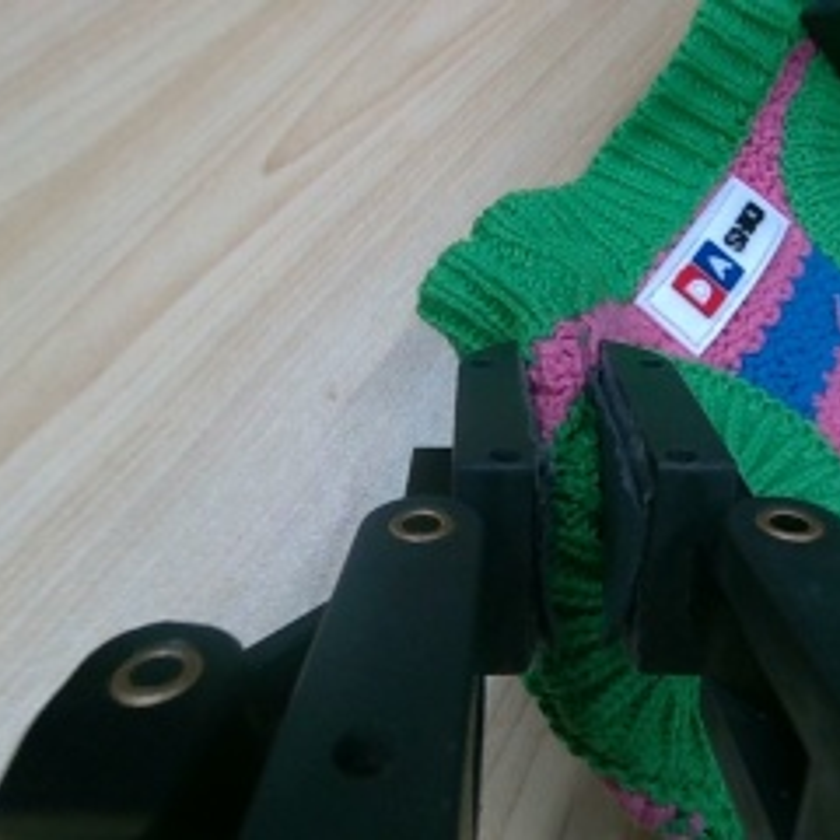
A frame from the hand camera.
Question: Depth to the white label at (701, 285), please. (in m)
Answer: 0.136 meters.

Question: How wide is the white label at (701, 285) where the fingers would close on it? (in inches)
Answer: 0.6 inches.

